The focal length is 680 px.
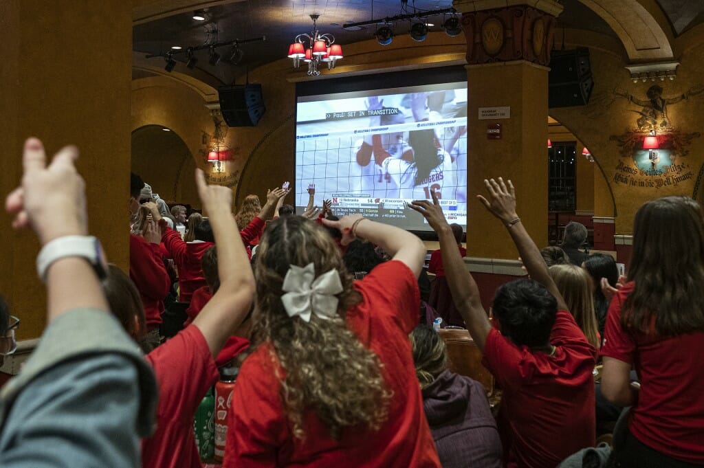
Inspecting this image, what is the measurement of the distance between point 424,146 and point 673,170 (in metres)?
3.55

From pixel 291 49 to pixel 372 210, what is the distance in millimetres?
2677

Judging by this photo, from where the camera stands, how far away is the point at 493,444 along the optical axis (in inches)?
82.0

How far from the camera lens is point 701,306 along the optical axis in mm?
1813

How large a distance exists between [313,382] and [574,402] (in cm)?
125

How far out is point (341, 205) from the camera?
412 inches

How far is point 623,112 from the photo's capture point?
10203 mm

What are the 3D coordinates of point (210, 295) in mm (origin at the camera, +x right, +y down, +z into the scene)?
(-623, 273, 3008)

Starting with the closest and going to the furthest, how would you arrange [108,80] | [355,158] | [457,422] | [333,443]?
[333,443], [457,422], [108,80], [355,158]

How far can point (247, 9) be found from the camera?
950 cm

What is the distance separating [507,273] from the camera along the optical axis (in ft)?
21.5

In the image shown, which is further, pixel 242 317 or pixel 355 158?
pixel 355 158

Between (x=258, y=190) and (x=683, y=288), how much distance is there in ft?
41.1

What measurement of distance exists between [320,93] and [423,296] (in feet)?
23.7

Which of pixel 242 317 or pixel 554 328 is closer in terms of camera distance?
pixel 242 317

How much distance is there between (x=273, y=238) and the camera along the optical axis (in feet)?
4.45

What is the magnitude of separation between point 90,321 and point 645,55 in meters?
10.4

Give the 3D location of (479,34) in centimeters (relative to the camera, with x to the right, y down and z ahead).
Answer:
(126, -197, 673)

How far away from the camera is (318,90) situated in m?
11.3

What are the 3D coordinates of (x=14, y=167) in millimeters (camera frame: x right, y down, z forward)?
(-1289, -254, 2602)

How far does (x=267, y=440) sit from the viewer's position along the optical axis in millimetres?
1231

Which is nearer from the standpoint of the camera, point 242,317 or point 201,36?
point 242,317

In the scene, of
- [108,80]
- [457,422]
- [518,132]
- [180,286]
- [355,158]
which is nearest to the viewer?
[457,422]
